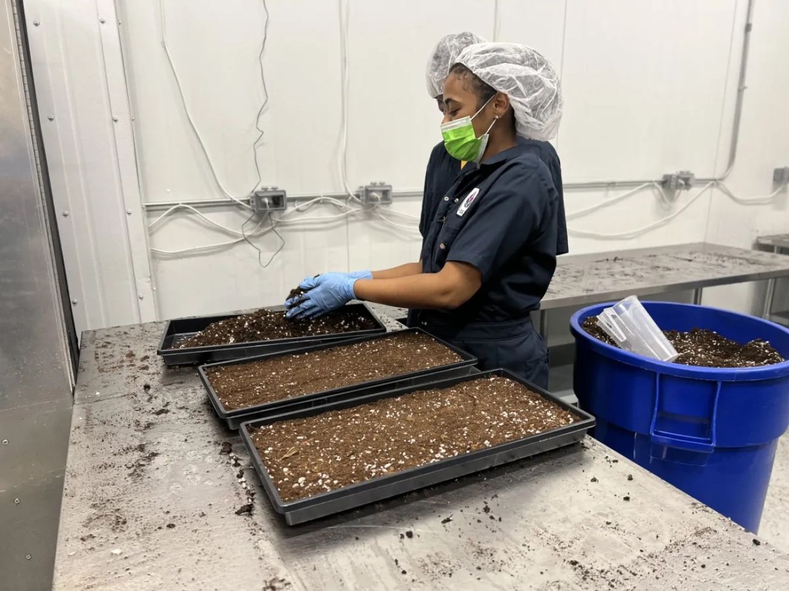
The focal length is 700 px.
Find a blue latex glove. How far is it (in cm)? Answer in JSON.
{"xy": [322, 294], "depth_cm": 144.0}
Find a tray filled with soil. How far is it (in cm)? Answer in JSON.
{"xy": [403, 440], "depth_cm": 102.4}
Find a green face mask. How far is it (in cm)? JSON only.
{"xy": [465, 138], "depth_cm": 134.7}
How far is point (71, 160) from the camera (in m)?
1.720
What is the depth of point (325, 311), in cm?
147.0
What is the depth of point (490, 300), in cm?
135.2
